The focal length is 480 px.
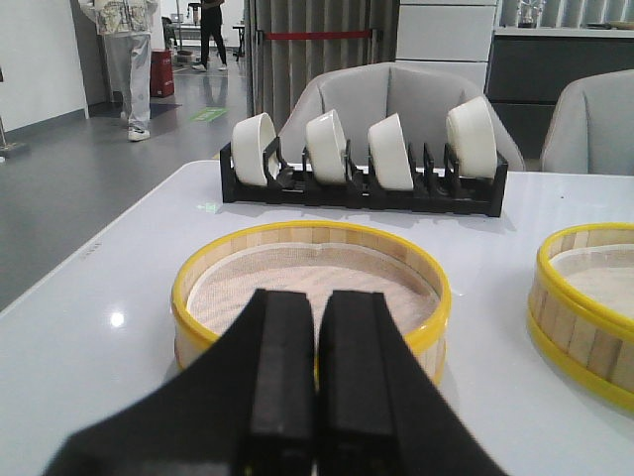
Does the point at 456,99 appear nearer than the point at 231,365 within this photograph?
No

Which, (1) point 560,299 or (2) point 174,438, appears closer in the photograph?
(2) point 174,438

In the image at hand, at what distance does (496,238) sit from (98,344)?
467 millimetres

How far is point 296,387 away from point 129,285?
462 mm

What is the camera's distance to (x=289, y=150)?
0.926m

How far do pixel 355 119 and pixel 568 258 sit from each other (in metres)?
0.612

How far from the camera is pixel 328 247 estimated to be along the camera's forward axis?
1.622ft

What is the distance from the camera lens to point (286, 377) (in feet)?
0.272

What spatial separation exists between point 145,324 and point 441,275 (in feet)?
0.864

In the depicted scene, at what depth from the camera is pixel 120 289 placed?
494mm

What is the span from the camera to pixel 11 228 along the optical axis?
2291 millimetres

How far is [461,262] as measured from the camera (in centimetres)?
55.9

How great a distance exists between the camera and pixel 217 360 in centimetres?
8.4

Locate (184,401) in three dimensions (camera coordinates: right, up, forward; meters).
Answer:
(-0.020, -0.027, 0.073)

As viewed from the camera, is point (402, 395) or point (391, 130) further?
point (391, 130)

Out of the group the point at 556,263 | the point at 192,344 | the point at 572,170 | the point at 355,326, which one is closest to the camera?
the point at 355,326

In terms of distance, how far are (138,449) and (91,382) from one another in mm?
355

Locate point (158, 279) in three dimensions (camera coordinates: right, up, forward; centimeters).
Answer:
(-16.8, -6.6, 51.4)

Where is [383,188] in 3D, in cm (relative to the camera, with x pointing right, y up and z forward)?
(9.5, 3.9, 69.8)

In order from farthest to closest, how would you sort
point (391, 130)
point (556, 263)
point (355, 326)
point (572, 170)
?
point (572, 170) → point (391, 130) → point (556, 263) → point (355, 326)

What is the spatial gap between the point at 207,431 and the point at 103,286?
0.480 metres

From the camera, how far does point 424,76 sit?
0.998 m

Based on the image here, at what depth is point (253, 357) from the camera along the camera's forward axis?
3.41 inches
